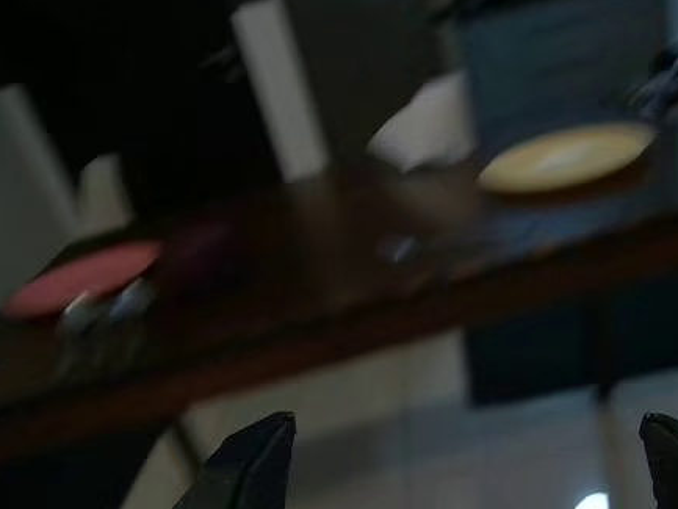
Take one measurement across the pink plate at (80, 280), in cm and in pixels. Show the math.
Physical size ≈ 23.1 cm
Endpoints: (1, 310), (160, 251)
Size in pixels = √((160 − 1)² + (310 − 251)²) = 170 px
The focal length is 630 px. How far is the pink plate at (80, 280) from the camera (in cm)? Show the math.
Depth = focal length × physical size ÷ size in pixels = 630 × 23.1 ÷ 170 = 85.6 cm
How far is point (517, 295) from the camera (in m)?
0.628
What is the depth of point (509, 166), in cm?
82.4
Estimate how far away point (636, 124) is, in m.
0.885
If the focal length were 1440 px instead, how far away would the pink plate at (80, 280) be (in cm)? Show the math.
Depth = focal length × physical size ÷ size in pixels = 1440 × 23.1 ÷ 170 = 195.7 cm
